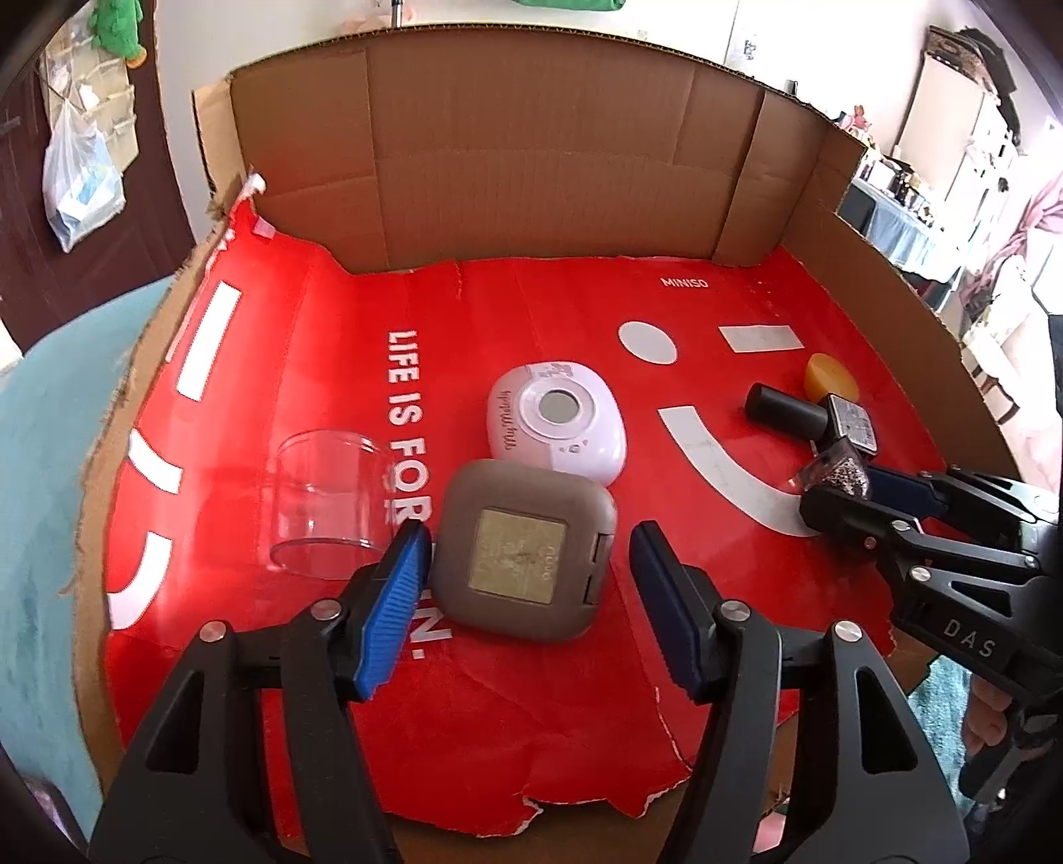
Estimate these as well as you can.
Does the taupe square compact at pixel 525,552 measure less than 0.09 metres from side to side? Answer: Yes
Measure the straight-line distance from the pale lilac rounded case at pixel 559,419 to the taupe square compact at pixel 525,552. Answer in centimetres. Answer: 4.7 centimetres
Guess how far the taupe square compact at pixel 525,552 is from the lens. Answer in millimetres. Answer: 103 millimetres
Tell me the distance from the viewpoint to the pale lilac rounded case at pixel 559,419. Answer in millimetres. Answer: 133 millimetres
